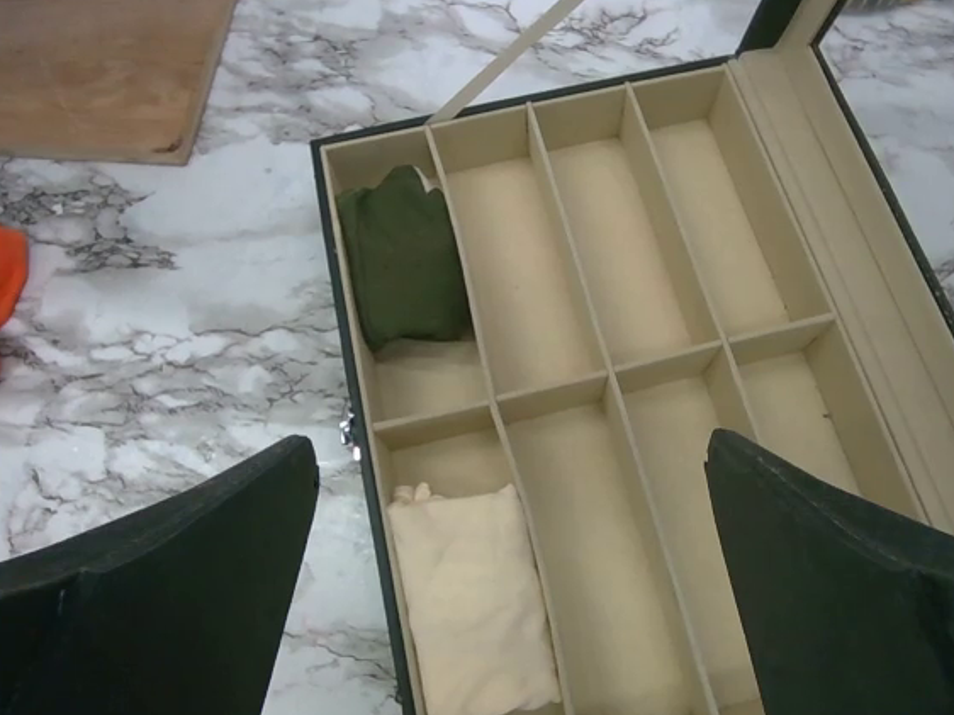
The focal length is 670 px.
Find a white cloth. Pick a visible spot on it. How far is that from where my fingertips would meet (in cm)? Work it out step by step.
Where the fingertips would meet: pixel (508, 450), depth ≈ 14.9 cm
White cloth: pixel (472, 588), depth ≈ 28.4 cm
Ahead = object depth − fingertip depth = 28.4 − 14.9 = 13.5 cm
Right of the fingertips ≈ -2.1 cm
Down from the fingertips ≈ 7.7 cm
Distance = √(ahead² + right² + down²) = √(13.5² + (-2.1)² + 7.7²) = 15.7 cm
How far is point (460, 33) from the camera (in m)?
0.452
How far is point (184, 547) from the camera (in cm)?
9.2
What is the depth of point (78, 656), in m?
0.071
